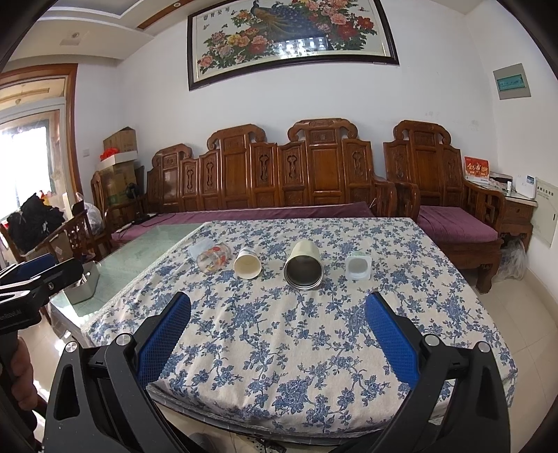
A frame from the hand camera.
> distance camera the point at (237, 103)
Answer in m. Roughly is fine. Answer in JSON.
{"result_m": 1.5}
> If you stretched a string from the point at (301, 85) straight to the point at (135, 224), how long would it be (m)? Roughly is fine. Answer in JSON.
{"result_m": 1.8}
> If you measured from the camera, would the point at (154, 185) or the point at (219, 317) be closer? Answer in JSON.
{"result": "point at (219, 317)"}
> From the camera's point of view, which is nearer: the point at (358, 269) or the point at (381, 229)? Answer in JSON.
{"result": "point at (358, 269)"}
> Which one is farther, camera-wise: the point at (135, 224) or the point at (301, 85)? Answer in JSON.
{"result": "point at (135, 224)"}
